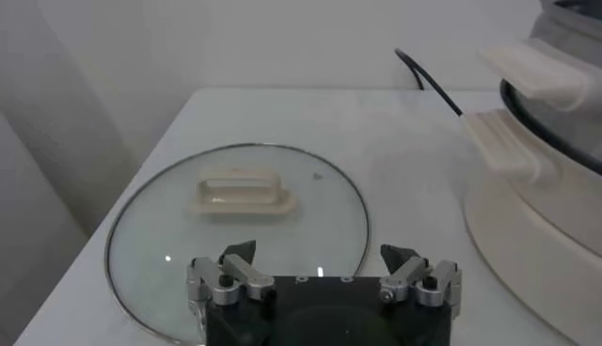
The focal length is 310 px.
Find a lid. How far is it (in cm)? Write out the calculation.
Location: (310, 236)
Edges: (111, 286), (350, 181)
Apparent span = sqrt((350 - 111)^2 + (286 - 181)^2) = 261 px
Real span: about 27.2 cm
Depth = focal length * real span / apparent span = 310 * 27.2 / 261 = 32.3 cm
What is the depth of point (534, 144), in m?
0.214
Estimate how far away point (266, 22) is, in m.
0.533
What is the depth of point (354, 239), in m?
0.318
